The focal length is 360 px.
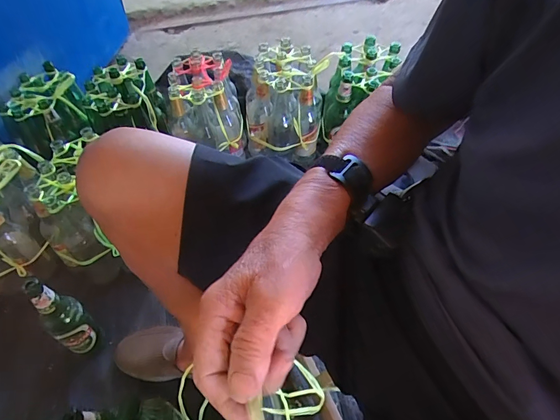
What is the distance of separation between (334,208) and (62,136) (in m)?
0.891

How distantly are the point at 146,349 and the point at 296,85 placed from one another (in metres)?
0.759

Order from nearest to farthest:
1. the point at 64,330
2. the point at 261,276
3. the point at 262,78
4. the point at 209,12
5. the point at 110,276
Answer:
1. the point at 261,276
2. the point at 64,330
3. the point at 110,276
4. the point at 262,78
5. the point at 209,12

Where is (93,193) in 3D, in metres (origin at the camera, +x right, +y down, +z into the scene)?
(-0.191, -0.017, 0.355)

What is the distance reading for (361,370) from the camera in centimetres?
38.3

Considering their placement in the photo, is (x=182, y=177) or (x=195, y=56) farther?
(x=195, y=56)

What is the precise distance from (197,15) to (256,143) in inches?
55.90

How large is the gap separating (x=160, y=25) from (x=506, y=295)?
2081mm

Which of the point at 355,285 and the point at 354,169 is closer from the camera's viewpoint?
the point at 354,169

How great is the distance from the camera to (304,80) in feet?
3.122

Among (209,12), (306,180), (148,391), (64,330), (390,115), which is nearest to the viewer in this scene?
(306,180)

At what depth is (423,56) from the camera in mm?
316

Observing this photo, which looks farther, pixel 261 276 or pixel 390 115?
pixel 390 115

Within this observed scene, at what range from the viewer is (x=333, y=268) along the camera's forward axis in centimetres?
38.0

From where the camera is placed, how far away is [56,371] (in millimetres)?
710

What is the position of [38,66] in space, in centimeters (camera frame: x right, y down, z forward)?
(-70.2, -41.9, 99.4)

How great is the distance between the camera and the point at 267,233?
10.79 inches

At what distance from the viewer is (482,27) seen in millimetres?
268

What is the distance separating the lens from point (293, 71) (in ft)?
3.263

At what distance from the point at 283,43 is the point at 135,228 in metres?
0.864

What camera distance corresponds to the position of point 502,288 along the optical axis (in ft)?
0.869

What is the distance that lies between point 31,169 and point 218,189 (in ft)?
2.051

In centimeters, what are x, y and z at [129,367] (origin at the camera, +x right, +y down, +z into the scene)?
(-29.8, 31.1, 69.2)
